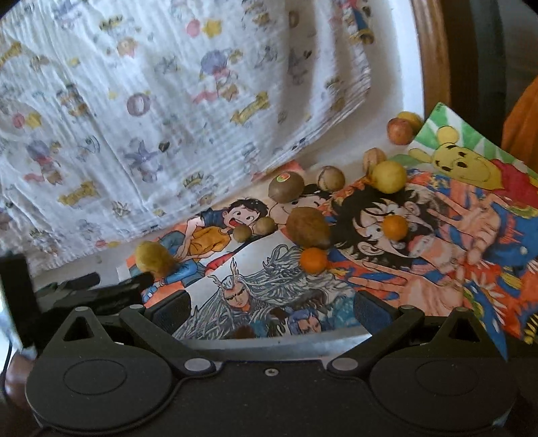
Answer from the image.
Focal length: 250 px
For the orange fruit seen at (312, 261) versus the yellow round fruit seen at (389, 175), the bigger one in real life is the yellow round fruit.
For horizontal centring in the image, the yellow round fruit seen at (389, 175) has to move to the left.
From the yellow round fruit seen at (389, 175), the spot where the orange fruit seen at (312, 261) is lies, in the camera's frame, 138mm to the left, 126mm down and 63mm back.
